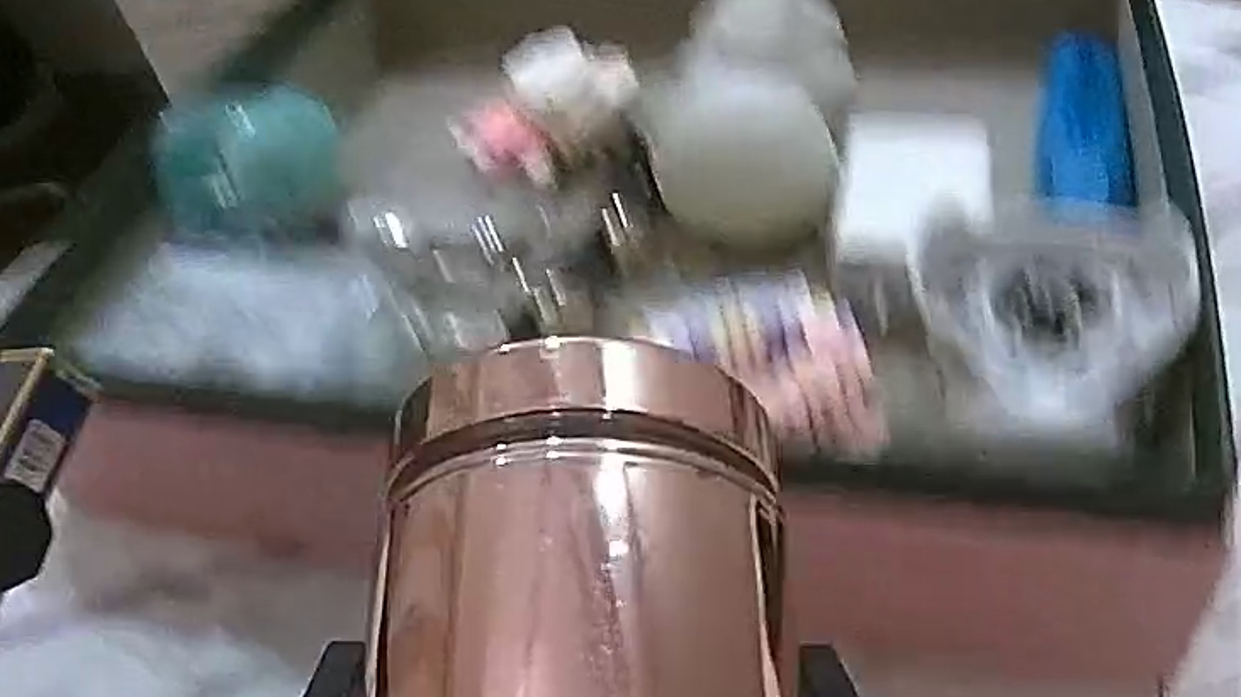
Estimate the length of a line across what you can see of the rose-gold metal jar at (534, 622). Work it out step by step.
Physical size ≈ 4.2 cm
Opposite edges: (370, 629), (779, 613)
Size in pixels = sqrt((779 - 370)^2 + (629 - 613)^2) = 409 px
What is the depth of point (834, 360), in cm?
20.4
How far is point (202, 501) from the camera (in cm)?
23.8
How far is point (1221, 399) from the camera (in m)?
0.14
